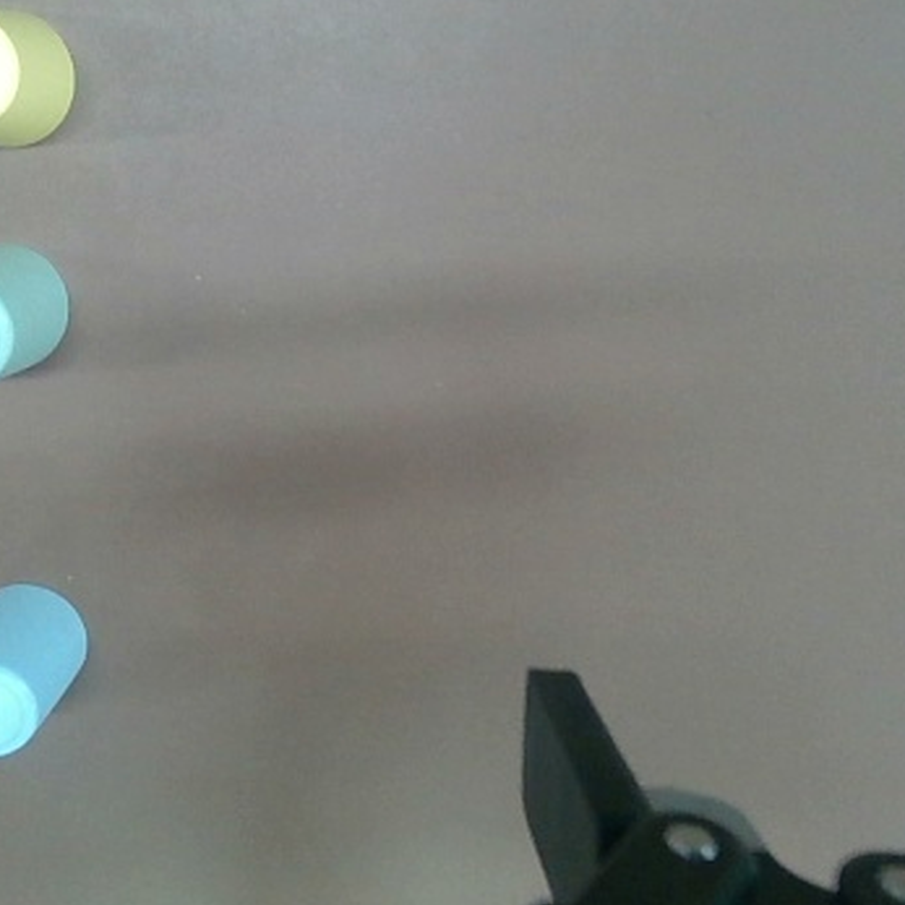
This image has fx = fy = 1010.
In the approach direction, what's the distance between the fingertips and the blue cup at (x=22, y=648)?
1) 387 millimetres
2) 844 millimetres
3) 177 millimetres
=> 1
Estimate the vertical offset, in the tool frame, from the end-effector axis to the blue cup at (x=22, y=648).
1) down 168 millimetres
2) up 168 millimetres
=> 1
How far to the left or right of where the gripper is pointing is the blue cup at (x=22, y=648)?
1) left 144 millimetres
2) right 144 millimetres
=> 1
